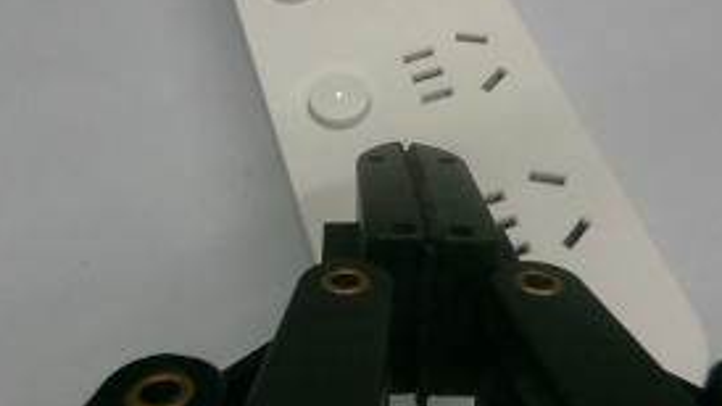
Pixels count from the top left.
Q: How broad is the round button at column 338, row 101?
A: 14mm
